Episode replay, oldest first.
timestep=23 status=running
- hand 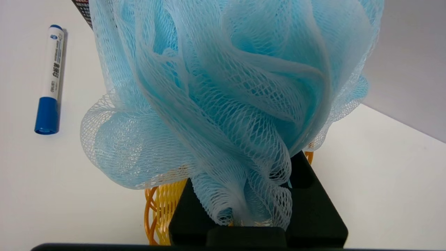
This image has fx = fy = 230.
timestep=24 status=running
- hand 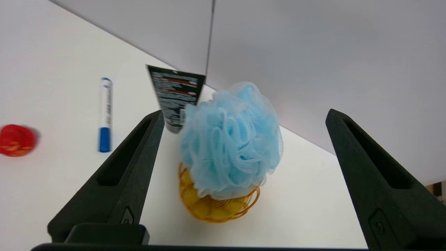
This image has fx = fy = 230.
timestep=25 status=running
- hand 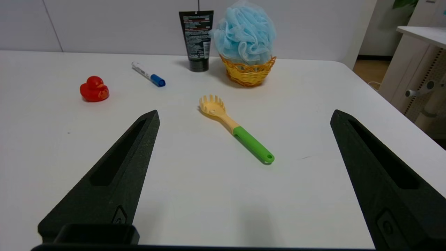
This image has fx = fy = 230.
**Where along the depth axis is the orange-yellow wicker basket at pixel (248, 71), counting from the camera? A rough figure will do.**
about 45 cm

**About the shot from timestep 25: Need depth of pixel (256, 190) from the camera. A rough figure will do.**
about 25 cm

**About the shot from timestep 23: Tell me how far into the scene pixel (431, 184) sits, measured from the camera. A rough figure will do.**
about 23 cm

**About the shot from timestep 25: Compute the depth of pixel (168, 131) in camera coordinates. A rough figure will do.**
about 34 cm

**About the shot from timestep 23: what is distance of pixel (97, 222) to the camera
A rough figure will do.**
about 21 cm

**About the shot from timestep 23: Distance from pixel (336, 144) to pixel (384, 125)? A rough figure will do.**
about 6 cm

